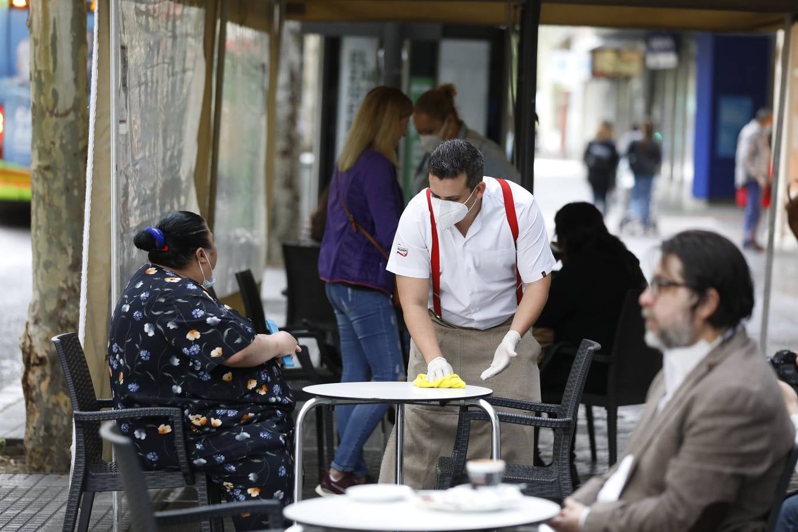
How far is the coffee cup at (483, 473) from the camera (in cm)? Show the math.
Edges: (466, 470), (505, 470)
Actual span ~ 8.9 cm
Apparent span = 505 - 466 = 39 px
Focal length ~ 2390 px
Depth = focal length * actual span / apparent span = 2390 * 8.9 / 39 = 545.4 cm
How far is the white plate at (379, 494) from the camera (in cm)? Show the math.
Edges: (345, 493), (414, 493)
Actual span ~ 15.9 cm
Apparent span = 414 - 345 = 69 px
Depth = focal length * actual span / apparent span = 2390 * 15.9 / 69 = 550.7 cm
